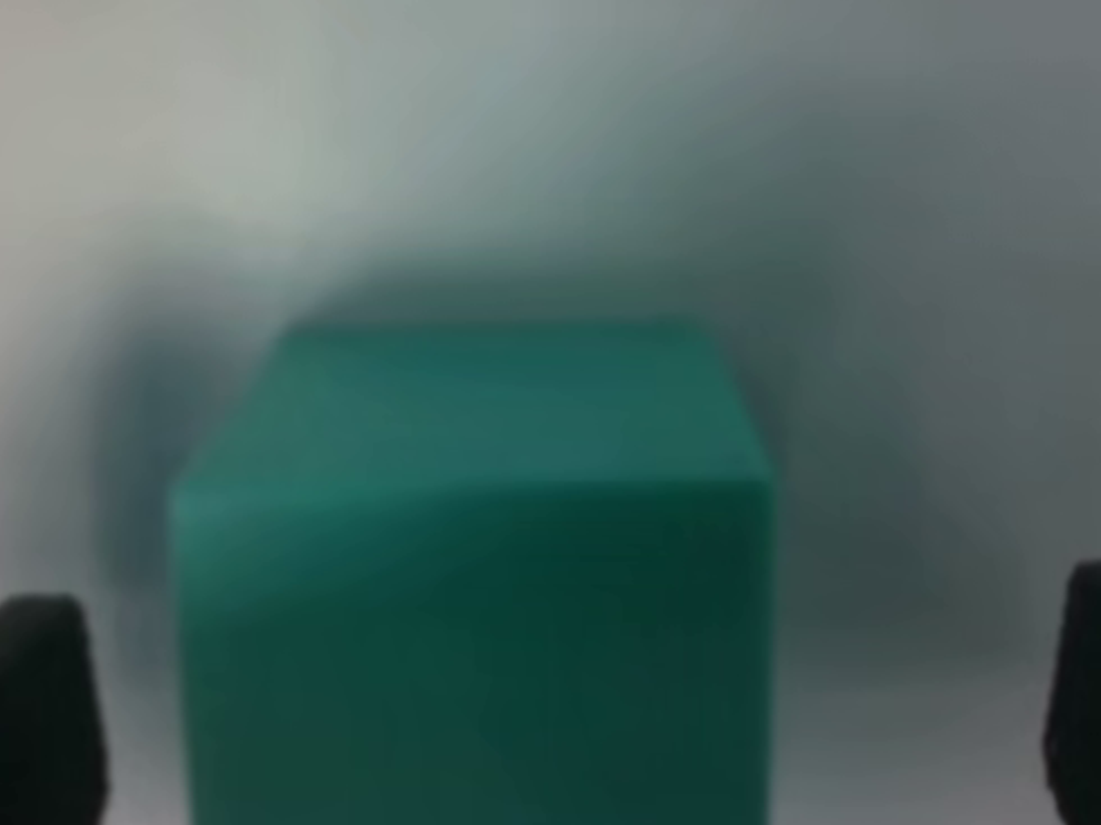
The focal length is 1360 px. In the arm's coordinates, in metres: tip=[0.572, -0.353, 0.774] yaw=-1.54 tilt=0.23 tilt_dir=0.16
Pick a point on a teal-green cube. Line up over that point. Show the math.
Teal-green cube: pixel (479, 574)
Going straight down, the gripper lands at: (545, 643)
Offset right in the image ≈ -0.006 m
Offset up in the image ≈ 0.013 m
Image right, in the arm's axes = (cos(yaw), sin(yaw)) = (cos(-1.54), sin(-1.54)) = (0.031, -1.000)
Image up, in the arm's axes = (-sin(yaw), cos(yaw)) = (1.000, 0.031)
Move = offset right × image right + offset up × image up = -0.006 × (0.031, -1.000) + 0.013 × (1.000, 0.031) = (0.013, 0.006) m
Goal = tip + move = (0.572, -0.353) + (0.013, 0.006) = (0.585, -0.347) m
Length of the move = √(0.013² + 0.006²) = 0.014 m
Lined up to begin with (within 0.02 m)? 0.014 < 0.02, so yes
